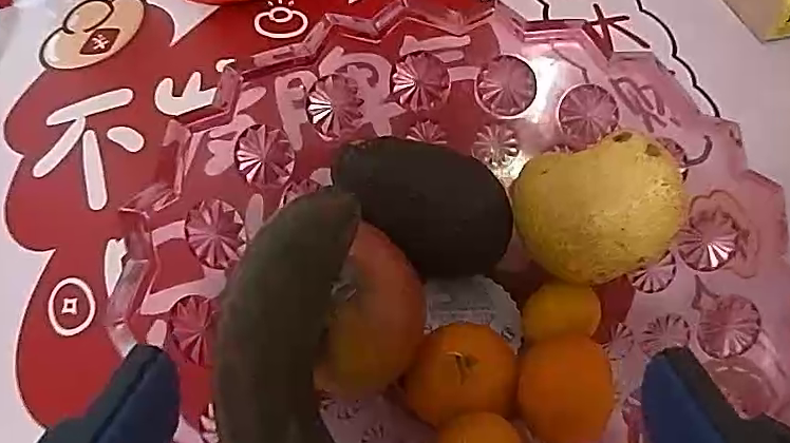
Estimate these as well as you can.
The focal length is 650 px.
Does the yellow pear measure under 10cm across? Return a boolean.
true
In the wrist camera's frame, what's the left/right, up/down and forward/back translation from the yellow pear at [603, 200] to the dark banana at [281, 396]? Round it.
11cm left, 6cm down, 5cm back
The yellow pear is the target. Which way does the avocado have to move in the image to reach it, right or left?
right
